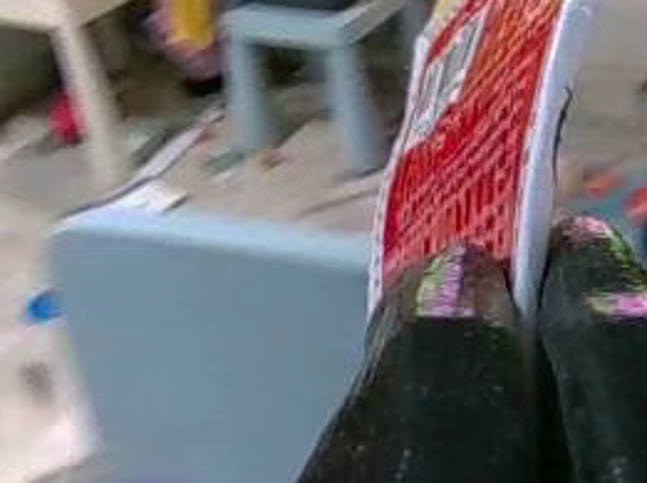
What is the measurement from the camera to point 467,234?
4.10 inches

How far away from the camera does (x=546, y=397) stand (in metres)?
0.07

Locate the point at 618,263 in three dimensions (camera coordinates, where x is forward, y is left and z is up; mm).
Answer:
(83, -24, -2)

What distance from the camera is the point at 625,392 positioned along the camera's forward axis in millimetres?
65

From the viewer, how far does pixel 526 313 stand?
0.271ft

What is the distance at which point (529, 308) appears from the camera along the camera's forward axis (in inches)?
3.28

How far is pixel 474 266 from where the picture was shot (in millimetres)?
82

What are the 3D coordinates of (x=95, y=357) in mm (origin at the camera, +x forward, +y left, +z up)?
(568, 124, -63)

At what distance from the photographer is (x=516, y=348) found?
71mm

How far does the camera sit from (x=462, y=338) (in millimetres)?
69

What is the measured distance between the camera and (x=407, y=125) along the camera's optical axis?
147mm
